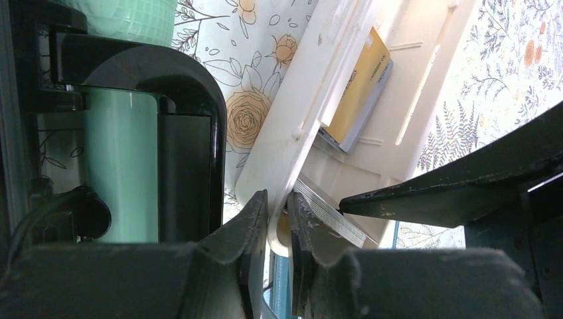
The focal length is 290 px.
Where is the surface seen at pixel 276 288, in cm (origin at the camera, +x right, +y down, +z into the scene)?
(-0.5, 9.5, 21.6)

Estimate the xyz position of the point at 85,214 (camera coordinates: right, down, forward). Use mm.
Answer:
(-78, 21, 111)

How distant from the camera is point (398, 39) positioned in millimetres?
244

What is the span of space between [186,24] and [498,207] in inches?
7.55

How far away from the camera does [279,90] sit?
7.37 inches

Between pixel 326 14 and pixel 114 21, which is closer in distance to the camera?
pixel 114 21

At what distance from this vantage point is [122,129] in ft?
0.369

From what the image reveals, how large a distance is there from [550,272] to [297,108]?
0.436 feet

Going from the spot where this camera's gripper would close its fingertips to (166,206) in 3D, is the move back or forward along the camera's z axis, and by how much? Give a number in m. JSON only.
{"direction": "back", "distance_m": 0.032}

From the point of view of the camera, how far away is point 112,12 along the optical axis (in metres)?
0.104

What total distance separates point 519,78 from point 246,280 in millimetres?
547

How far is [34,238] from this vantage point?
93mm

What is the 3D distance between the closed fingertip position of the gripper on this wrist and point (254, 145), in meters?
0.050

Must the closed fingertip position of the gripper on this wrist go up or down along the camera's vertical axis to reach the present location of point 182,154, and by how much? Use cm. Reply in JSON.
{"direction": "up", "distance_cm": 2.2}

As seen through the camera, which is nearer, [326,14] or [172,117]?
[172,117]

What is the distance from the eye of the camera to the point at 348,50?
14.6cm

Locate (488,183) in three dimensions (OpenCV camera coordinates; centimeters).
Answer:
(8.9, 0.9, 12.2)

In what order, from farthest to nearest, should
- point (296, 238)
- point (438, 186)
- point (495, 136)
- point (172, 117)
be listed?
point (495, 136), point (438, 186), point (172, 117), point (296, 238)

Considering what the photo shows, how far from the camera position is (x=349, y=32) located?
0.491 feet

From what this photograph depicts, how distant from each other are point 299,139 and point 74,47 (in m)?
0.099

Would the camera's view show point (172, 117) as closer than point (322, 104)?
Yes

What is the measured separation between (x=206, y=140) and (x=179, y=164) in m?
0.014

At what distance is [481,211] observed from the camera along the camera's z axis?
147 mm

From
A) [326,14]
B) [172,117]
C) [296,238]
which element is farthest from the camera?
[326,14]

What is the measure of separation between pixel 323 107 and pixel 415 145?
0.091m

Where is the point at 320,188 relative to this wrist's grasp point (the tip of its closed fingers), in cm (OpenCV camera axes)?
(3.3, 0.2, 8.4)

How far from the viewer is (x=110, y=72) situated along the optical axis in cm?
10.2
